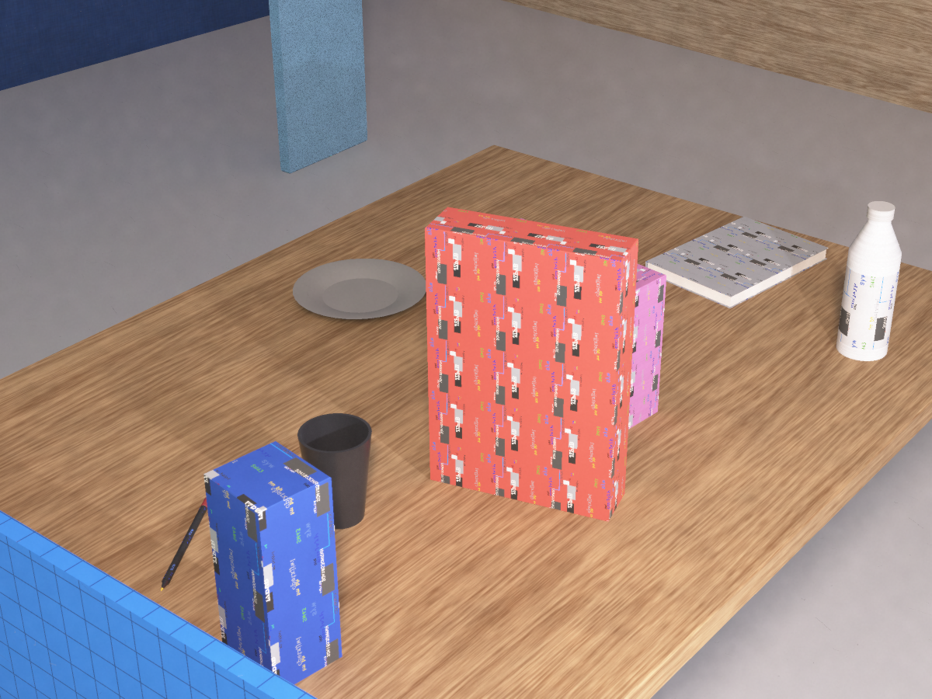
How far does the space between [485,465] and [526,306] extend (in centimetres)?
19.4

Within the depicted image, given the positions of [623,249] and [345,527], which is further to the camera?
[345,527]

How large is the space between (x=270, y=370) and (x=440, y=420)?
12.56 inches

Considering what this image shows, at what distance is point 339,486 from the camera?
57.19 inches

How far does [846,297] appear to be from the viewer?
5.744ft

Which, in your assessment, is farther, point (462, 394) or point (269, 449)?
point (462, 394)

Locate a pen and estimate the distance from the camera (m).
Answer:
[184,544], 1.452 m

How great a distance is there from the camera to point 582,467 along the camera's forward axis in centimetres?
147.4

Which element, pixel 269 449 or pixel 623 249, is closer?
pixel 269 449

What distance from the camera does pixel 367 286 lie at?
6.356 feet

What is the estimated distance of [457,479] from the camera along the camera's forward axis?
1.544 m

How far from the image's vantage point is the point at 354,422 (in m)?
1.485

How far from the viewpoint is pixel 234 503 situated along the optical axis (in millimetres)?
1209

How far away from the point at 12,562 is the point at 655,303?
0.700 m

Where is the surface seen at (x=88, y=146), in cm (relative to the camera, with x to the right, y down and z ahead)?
(-106.2, -57.2, 423.3)

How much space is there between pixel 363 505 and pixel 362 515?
0.010 meters

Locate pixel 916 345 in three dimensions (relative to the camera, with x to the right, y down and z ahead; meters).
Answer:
(0.539, -0.005, 1.802)

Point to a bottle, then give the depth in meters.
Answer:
[870, 286], 1.723 meters

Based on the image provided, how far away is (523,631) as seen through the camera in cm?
134.9
